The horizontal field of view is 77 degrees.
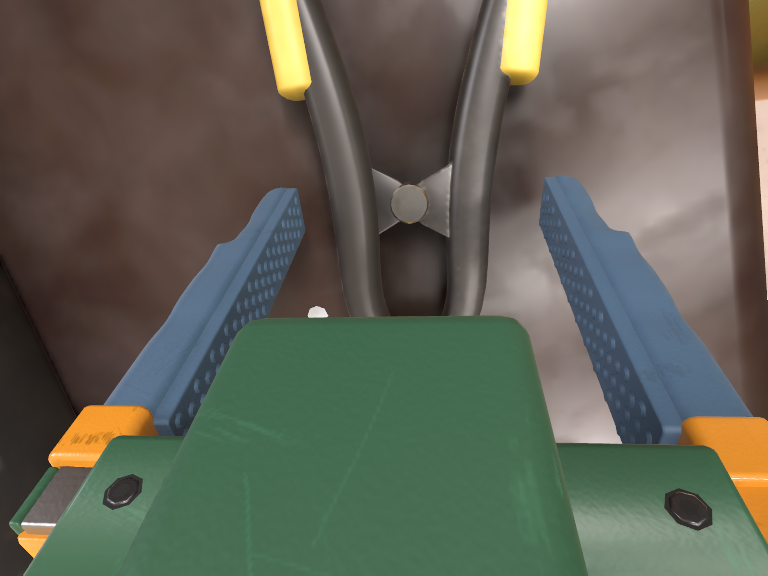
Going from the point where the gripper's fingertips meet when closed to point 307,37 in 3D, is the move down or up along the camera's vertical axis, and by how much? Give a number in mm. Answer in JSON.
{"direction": "up", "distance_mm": 51}

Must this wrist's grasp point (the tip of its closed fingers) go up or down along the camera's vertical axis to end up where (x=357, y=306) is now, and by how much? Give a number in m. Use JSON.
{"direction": "down", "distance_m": 0.035}

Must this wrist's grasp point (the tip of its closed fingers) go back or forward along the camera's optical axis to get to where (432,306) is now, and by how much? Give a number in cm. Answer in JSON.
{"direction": "forward", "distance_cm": 3.3}

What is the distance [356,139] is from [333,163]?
0.011 metres

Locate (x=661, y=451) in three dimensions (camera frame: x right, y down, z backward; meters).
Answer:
(0.034, 0.020, -0.060)

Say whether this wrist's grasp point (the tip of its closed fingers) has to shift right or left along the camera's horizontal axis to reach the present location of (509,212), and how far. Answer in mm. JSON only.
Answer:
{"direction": "right", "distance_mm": 36}

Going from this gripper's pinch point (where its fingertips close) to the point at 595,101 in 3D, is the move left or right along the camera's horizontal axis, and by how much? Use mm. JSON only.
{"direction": "right", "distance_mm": 63}

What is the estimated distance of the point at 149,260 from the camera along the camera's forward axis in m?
0.206

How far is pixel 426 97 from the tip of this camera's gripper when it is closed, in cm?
4.2

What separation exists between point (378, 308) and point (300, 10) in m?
0.101

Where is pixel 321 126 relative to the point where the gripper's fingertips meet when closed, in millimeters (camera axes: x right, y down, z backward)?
(-32, -25, 5)

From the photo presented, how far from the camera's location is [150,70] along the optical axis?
0.183 m

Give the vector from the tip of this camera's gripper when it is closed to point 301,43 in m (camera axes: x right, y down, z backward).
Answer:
(-0.038, -0.049, 0.012)

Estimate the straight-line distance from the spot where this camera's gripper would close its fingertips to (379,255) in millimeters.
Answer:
27

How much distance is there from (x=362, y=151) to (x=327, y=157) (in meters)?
0.012

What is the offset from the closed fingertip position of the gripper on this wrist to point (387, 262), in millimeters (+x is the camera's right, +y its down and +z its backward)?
(-10, 18, -30)

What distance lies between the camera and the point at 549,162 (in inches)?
7.04

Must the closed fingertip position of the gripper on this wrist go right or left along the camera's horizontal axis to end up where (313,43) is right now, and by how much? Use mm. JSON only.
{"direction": "left", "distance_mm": 34}

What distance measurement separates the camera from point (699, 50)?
16.4 cm

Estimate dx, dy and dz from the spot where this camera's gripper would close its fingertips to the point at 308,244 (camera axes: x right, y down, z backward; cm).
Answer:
(-4.2, 1.1, -3.1)
